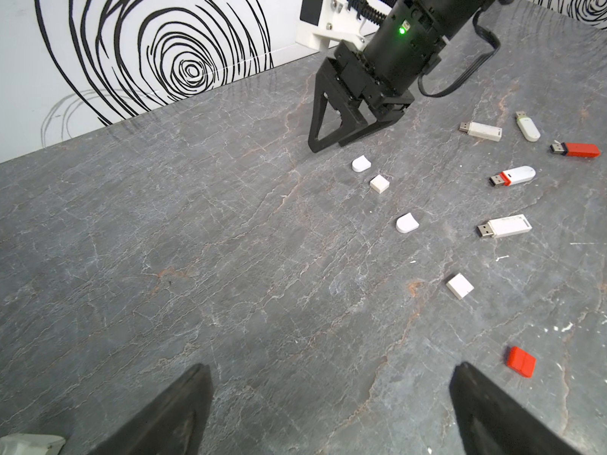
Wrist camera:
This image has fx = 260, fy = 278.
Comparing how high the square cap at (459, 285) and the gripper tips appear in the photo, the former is higher.
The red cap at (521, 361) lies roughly 20.2 centimetres from the fingertips.
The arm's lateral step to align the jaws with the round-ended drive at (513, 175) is 22.2 centimetres to the right.
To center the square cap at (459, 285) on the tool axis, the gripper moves 12.4 centimetres to the right and 6.6 centimetres down.
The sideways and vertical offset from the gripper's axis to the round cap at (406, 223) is 8.5 centimetres to the right and 3.3 centimetres down.
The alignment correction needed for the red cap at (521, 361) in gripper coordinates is 15.8 centimetres to the right and 9.7 centimetres down.
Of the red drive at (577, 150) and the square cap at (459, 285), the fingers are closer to the square cap.
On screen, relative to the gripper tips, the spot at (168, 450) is lower.
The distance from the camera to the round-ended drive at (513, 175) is 30.8 centimetres.
